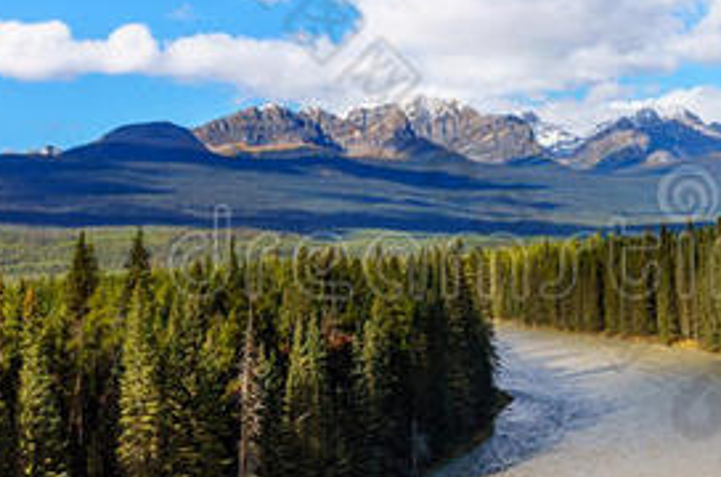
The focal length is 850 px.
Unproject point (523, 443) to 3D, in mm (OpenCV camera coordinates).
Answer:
(13587, 17165, 69236)

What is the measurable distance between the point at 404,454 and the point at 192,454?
65.9ft

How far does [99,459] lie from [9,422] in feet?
17.6

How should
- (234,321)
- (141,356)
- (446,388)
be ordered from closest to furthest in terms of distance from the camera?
(141,356) → (234,321) → (446,388)

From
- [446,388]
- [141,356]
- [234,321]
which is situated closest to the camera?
[141,356]

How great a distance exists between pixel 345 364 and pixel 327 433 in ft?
22.7

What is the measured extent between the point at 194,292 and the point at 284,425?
13336 millimetres

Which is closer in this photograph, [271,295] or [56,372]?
[56,372]

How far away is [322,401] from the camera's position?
191 ft

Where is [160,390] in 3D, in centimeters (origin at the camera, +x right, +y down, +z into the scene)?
(-1058, 846, 5010)

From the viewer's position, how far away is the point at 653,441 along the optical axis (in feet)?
206

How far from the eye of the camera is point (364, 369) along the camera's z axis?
62128 millimetres

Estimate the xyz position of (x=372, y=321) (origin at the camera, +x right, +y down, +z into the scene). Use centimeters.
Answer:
(116, 627, 6406)

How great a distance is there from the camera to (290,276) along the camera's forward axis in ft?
230

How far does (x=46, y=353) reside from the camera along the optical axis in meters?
49.4

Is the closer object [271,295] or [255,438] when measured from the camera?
[255,438]

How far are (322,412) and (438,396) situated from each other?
1644 cm

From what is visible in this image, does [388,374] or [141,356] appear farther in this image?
[388,374]

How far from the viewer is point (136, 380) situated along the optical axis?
49.8 metres

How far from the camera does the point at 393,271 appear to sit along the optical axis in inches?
3077

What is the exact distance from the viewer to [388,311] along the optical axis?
68.7 metres

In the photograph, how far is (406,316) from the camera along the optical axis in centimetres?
6953

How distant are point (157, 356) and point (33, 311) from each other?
1262 centimetres
